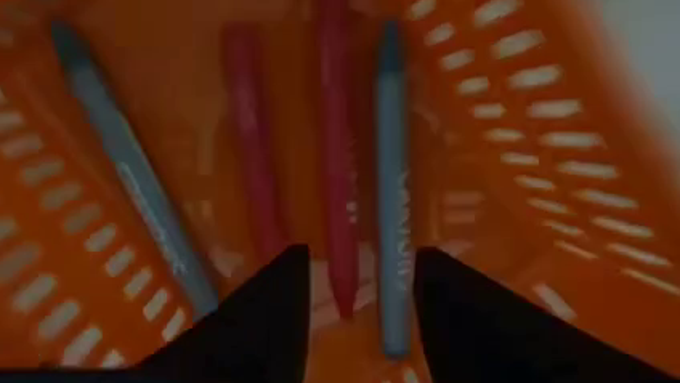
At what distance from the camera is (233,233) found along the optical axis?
5.37 inches

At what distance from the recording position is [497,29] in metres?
0.094

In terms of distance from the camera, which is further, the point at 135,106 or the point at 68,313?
the point at 135,106

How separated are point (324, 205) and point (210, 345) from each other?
73 mm

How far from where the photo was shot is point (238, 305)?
3.02 inches

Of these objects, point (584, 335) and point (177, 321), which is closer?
point (584, 335)

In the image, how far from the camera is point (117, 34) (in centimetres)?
12.3

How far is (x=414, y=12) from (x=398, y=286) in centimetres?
6.8

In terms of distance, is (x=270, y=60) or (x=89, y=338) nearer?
(x=89, y=338)

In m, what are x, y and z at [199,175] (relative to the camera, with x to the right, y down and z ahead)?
(-0.036, -0.004, 0.132)

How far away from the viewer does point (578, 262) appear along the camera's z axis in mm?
129

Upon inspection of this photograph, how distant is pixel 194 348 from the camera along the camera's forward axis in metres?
0.064

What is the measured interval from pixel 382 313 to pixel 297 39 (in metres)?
0.074

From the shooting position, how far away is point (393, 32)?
0.409 feet

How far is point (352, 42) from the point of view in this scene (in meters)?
0.127

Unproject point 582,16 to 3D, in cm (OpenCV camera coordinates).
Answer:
(3.6, -2.6, 7.7)

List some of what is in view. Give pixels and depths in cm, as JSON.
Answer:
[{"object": "crayon bin", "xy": [531, 133], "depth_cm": 10.9}]

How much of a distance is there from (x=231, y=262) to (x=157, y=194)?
26mm
